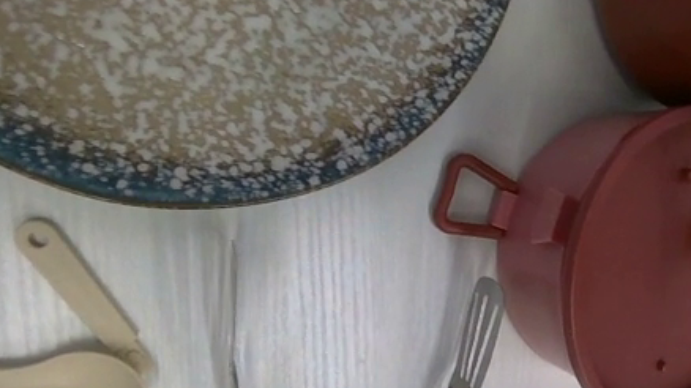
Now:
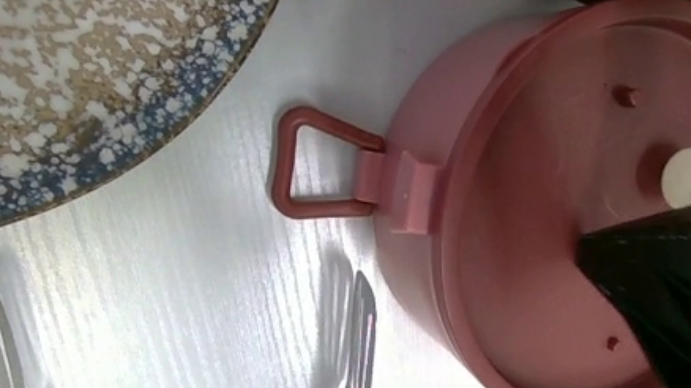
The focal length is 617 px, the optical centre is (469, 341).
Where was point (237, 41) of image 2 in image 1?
[440, 100]
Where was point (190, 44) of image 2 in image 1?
[407, 99]
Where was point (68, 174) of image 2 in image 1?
[314, 173]
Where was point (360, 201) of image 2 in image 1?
[495, 226]
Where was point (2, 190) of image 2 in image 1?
[271, 178]
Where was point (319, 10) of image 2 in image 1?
[484, 89]
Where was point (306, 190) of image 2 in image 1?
[458, 213]
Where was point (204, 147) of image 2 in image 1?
[392, 172]
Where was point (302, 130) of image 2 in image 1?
[462, 170]
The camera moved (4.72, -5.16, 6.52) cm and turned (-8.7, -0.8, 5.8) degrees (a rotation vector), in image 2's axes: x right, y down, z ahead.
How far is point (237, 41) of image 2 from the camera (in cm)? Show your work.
Same point in image 1: (440, 100)
Lens distortion: small
Without the rotation = (440, 100) rotated by (8.7, 0.8, -5.8) degrees = (416, -11)
Disparity in x = 416 - 237 = 179 px
Pixels from centre = 416 - 469 = -53 px
Depth = (focal length · move right - pixels from centre · move ahead) / disparity = (617 · 4.72 - (-53) · 6.52) / 179 = (2912.24 - (-345.56)) / 179 = 3257.8 / 179 = 18.2 cm
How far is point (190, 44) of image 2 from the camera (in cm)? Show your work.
Same point in image 1: (407, 99)
Lens distortion: small
Without the rotation = (407, 99) rotated by (8.7, 0.8, -5.8) degrees = (380, -8)
Disparity in x = 380 - 190 = 190 px
Pixels from centre = 380 - 469 = -89 px
Depth = (focal length · move right - pixels from centre · move ahead) / disparity = (617 · 4.72 - (-89) · 6.52) / 190 = (2912.24 - (-580.28)) / 190 = 3492.52 / 190 = 18.4 cm
